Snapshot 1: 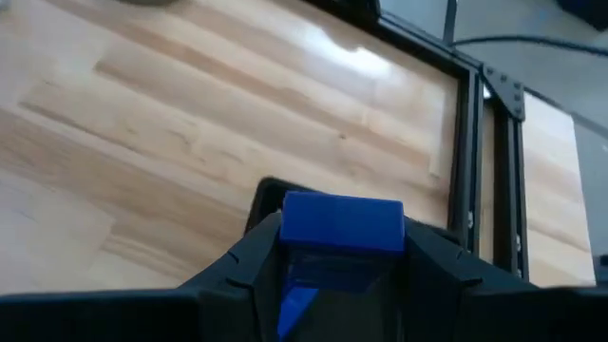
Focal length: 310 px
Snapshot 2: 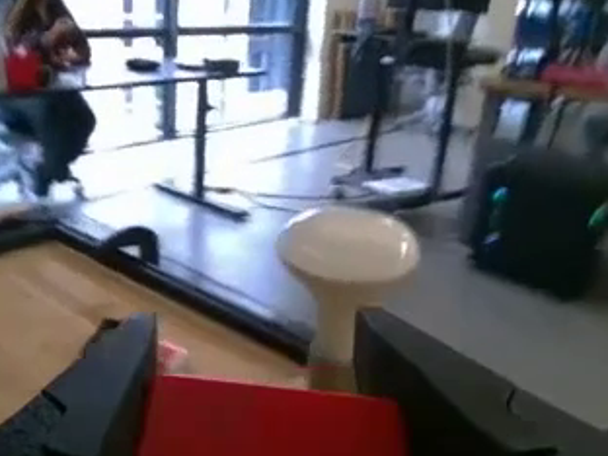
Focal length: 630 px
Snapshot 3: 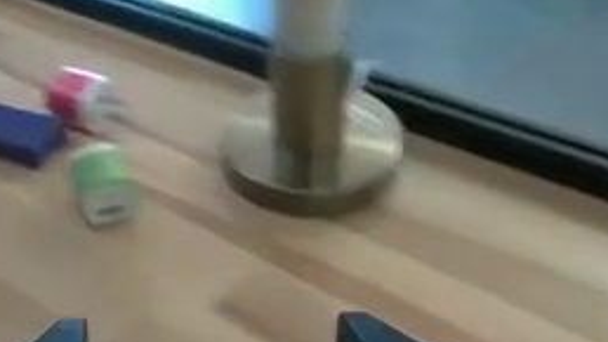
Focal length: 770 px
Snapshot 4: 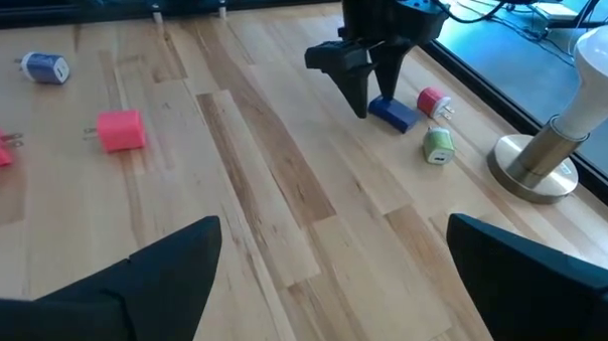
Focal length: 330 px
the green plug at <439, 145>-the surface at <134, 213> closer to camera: the surface at <134, 213>
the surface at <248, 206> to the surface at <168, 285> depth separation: 0.256 metres
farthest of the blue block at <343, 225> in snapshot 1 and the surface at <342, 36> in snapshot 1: the surface at <342, 36> in snapshot 1
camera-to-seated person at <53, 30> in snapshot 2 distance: 2.595 metres
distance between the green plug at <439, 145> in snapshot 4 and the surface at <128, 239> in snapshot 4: 0.342 metres
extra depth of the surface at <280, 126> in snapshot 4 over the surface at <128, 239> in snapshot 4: 0.117 metres
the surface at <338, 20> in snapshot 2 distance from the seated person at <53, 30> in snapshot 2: 2.944 metres
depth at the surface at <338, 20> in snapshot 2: 5.096 metres
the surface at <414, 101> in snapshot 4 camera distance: 0.480 metres
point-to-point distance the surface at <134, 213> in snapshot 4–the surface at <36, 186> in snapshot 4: 0.101 metres
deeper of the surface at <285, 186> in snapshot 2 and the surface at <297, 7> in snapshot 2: the surface at <297, 7> in snapshot 2
